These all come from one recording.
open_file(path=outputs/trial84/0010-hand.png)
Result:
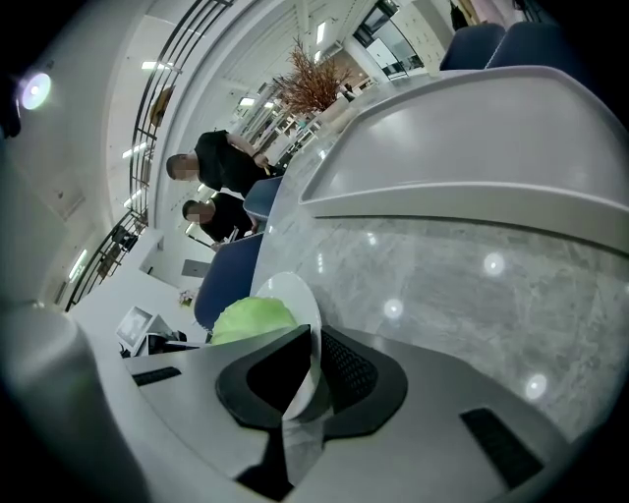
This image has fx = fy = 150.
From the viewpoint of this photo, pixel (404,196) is 94 mm away.
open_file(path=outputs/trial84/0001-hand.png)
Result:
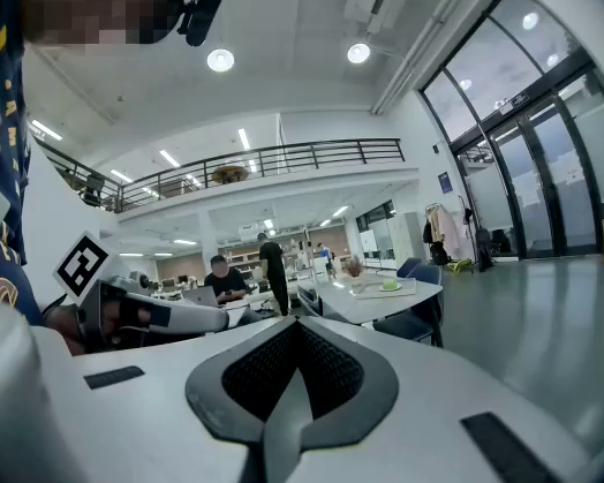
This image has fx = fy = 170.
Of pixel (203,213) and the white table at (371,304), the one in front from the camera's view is the white table at (371,304).
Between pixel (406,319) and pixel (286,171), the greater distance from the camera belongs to pixel (286,171).
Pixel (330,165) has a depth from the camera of 3982 mm.
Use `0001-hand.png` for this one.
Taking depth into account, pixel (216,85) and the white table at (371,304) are 5272 mm apart.
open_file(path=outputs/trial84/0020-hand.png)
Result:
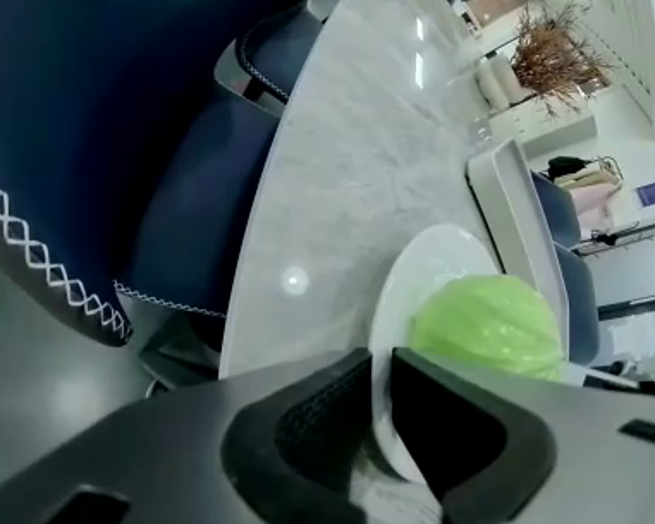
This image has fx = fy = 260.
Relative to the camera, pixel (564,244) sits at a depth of 654 mm.
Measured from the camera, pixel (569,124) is 2314 mm away.
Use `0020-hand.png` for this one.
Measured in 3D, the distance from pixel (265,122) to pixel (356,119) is 367 mm.
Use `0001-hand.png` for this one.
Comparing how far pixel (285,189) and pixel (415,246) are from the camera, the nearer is pixel (285,189).
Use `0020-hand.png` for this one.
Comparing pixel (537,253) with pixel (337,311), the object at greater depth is pixel (537,253).
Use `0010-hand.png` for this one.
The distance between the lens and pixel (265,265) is 290 mm.
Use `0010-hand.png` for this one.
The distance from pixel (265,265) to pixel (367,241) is 218 mm.
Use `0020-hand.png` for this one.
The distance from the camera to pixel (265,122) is 447 mm.
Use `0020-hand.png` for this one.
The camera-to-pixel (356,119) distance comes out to 149 mm.
